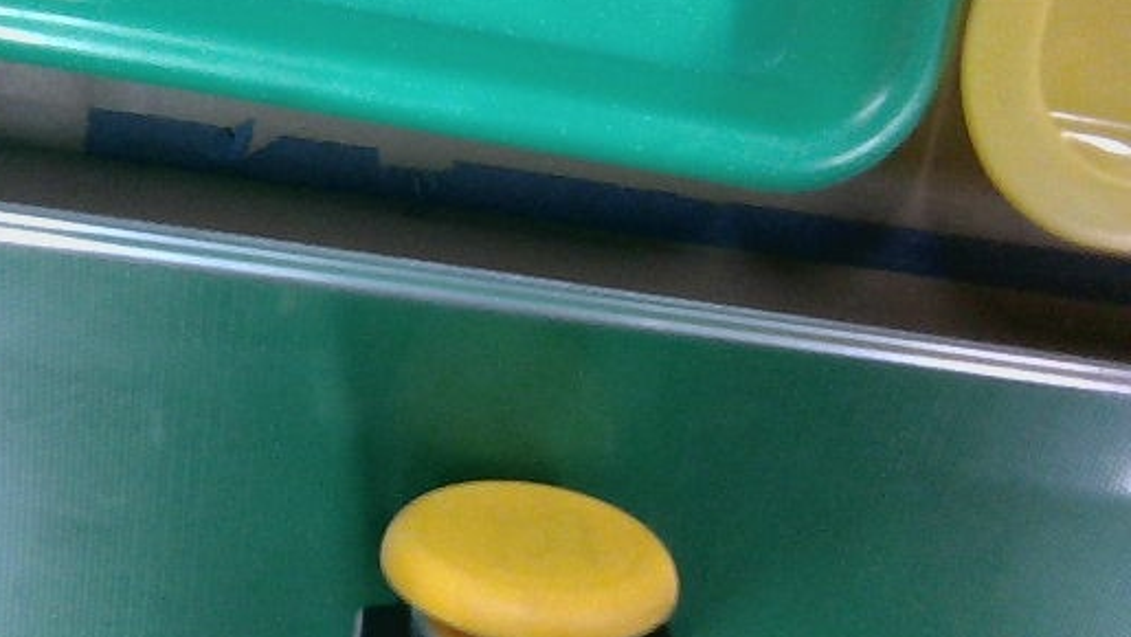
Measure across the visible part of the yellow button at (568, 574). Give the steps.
True span ≈ 4.0 cm
Endpoints: (386, 538), (676, 596)
Apparent span = √((676 - 386)² + (596 - 538)²) = 296 px
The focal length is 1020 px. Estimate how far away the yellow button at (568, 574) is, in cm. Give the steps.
Depth = focal length · true span / apparent span = 1020 · 4.0 / 296 = 13.8 cm
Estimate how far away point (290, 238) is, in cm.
18.5
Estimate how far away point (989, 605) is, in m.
0.17
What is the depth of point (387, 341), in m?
0.15
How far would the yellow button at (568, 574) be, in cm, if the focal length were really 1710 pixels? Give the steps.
Depth = focal length · true span / apparent span = 1710 · 4.0 / 296 = 23.1 cm
